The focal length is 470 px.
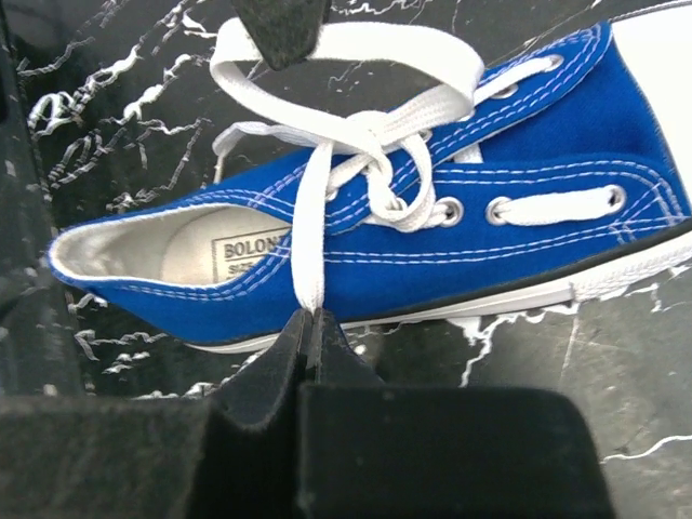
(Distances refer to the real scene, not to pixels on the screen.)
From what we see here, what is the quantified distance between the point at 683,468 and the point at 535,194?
0.351 ft

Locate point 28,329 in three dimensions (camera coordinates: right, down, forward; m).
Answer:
(-0.186, 0.041, 0.268)

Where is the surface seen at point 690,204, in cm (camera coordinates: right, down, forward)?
(10.4, -1.6, 14.2)

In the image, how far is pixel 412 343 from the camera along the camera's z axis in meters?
0.194

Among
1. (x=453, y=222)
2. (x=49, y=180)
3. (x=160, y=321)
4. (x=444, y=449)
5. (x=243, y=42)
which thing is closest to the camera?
(x=444, y=449)

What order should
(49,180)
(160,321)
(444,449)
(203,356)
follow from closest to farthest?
1. (444,449)
2. (160,321)
3. (203,356)
4. (49,180)

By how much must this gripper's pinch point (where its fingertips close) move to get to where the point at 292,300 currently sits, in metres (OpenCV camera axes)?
(-0.007, -0.006, 0.008)

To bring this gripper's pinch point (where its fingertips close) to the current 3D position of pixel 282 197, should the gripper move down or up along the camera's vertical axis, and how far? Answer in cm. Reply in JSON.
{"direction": "up", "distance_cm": 4.0}

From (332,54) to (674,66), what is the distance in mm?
107

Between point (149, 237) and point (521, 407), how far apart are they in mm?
178

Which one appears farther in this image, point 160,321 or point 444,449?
point 160,321

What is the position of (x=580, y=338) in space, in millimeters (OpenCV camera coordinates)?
(87, 30, 174)

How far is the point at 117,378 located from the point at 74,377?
0.102 feet

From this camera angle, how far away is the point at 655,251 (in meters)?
0.148

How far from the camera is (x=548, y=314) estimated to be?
7.05 inches

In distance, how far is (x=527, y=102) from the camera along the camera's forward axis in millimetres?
147

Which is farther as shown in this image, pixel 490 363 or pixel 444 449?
pixel 490 363

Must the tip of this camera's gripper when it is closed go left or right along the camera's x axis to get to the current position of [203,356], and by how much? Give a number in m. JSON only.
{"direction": "left", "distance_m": 0.058}

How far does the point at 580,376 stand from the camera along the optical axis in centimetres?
17.2

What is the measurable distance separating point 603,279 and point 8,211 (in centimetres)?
33.2

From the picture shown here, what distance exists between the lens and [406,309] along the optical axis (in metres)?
0.168

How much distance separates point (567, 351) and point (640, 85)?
0.093m

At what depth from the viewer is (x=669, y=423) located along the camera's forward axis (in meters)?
0.160

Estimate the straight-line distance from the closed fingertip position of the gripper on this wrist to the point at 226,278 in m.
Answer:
0.070

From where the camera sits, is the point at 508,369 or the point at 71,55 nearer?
the point at 508,369

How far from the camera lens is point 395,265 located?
0.149 metres

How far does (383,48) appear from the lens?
0.371ft
